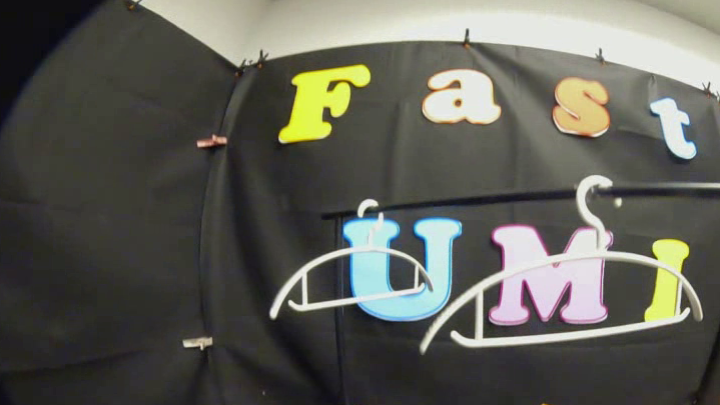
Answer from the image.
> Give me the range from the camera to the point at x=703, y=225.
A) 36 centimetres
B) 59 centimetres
B
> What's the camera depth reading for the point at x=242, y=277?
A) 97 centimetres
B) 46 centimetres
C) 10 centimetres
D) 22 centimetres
A
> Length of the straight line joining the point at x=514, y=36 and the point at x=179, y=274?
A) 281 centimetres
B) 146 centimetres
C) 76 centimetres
B
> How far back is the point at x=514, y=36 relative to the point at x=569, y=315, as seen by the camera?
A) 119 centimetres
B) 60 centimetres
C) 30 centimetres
C
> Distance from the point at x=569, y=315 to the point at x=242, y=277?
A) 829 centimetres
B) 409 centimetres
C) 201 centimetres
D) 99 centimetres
D
